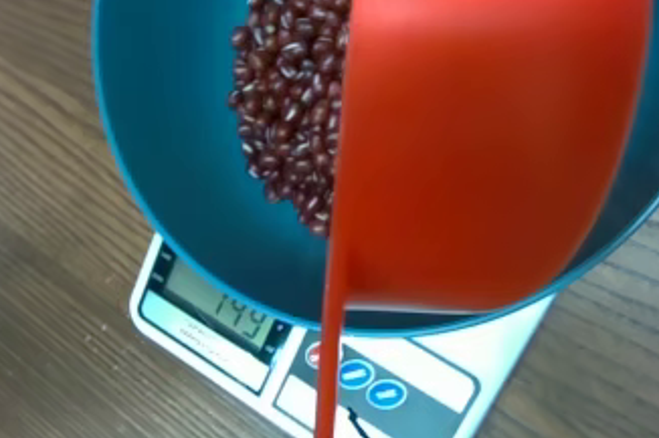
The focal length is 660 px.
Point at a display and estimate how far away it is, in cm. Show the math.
Pixel: (217, 311)
Edge pixels: (169, 275), (267, 336)
Apparent span = sqrt((267 - 169)**2 + (336 - 275)**2) = 115 px
True span ~ 5.1 cm
Depth = focal length * true span / apparent span = 660 * 5.1 / 115 = 29.3 cm
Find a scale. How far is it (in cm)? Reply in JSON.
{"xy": [419, 382], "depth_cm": 24.3}
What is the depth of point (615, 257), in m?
0.240
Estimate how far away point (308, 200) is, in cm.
21.7
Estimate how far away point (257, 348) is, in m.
0.269
